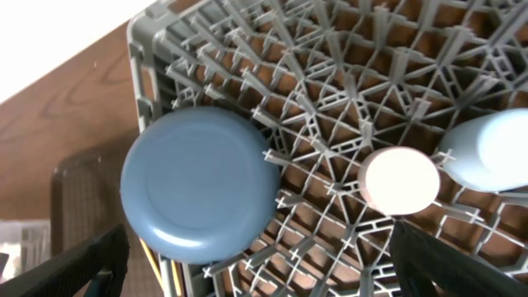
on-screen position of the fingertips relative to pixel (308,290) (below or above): Above.
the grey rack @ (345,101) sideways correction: Right by 107 mm.
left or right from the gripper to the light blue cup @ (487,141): Right.
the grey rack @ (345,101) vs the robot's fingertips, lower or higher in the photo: Higher.
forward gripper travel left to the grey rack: 271 mm.
